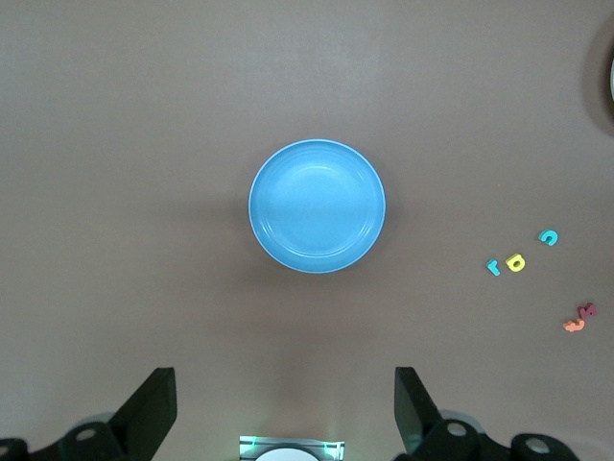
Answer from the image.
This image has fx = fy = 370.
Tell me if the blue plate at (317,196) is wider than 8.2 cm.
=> yes
